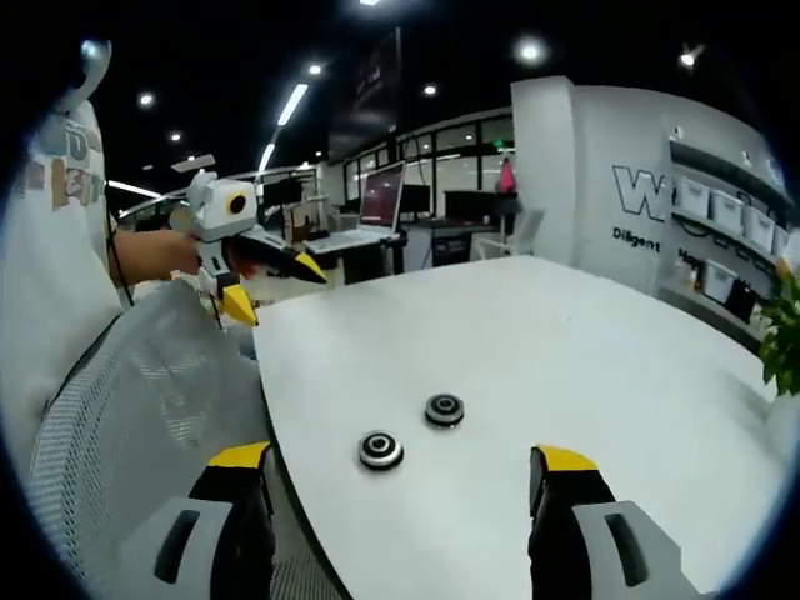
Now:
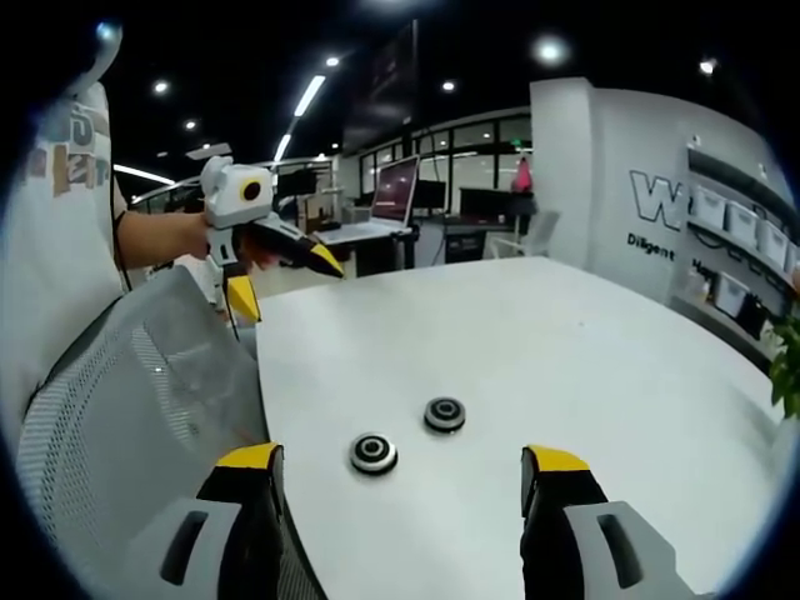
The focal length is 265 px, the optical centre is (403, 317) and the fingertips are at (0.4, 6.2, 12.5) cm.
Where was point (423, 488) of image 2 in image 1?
[427, 483]
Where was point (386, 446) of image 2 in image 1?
[393, 443]
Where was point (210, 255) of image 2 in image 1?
[203, 267]
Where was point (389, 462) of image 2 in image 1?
[395, 458]
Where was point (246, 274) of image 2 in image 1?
[239, 283]
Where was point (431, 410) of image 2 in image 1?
[432, 406]
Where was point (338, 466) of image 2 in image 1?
[347, 463]
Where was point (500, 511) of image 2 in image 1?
[502, 505]
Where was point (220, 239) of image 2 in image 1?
[210, 252]
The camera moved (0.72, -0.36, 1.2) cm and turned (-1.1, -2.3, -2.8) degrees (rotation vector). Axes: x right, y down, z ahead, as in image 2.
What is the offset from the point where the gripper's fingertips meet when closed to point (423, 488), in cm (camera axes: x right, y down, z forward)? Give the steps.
Same point in image 1: (427, 483)
Lens distortion: too large to triangulate
Depth by eye ≈ 19.5 cm
Right of the camera ≈ 1.7 cm
Down from the camera ≈ 14.8 cm
From the fingertips = (right, down, depth) − fingertips = (1.7, 14.8, 19.5) − (0.4, 6.2, 12.5) = (1.3, 8.6, 7.0) cm
Between the fingers? no
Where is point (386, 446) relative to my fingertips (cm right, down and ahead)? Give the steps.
Same point in image 1: (393, 443)
Lens distortion: too large to triangulate
Depth by eye ≈ 21.6 cm
Right of the camera ≈ -1.5 cm
Down from the camera ≈ 11.6 cm
From the fingertips = (right, down, depth) − fingertips = (-1.5, 11.6, 21.6) − (0.4, 6.2, 12.5) = (-1.9, 5.4, 9.1) cm
Between the fingers? no
